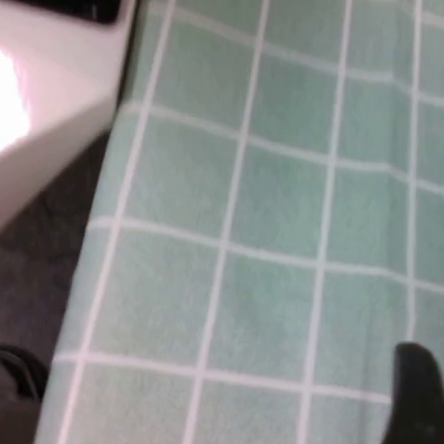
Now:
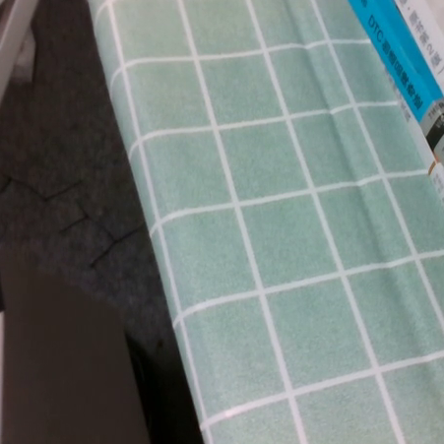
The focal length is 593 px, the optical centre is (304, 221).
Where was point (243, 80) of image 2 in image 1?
out of view
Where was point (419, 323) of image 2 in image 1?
out of view
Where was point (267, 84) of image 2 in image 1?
out of view
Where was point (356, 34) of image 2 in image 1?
out of view
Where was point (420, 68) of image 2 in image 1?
out of view
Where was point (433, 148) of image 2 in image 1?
out of view
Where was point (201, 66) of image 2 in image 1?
out of view
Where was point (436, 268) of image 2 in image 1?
out of view
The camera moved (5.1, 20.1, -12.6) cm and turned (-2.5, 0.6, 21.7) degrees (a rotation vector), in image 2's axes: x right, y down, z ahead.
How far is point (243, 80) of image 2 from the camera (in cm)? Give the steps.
In image 1: out of view, so can't triangulate
Depth by eye ≈ 27.8 cm
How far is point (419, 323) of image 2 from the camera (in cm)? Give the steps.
In image 1: out of view, so can't triangulate
Depth by eye ≈ 24.3 cm
